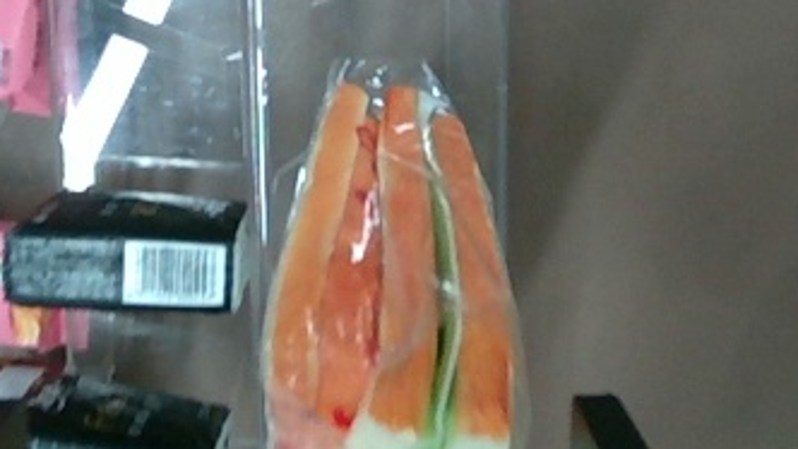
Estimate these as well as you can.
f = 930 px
### Relative to the gripper, where exactly is the sandwich at pixel (x=395, y=315): left/right, above/below, ahead/behind?
0.6 inches right, 0.1 inches up, 1.3 inches forward.

